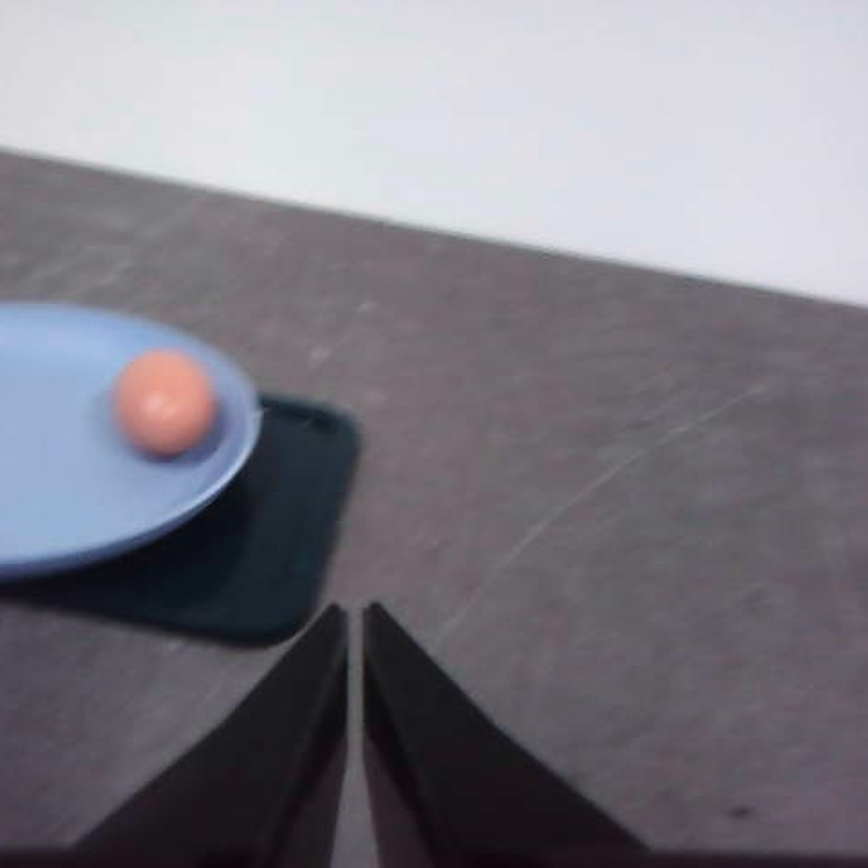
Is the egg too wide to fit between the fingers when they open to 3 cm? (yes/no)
Yes.
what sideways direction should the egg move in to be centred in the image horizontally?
Right.
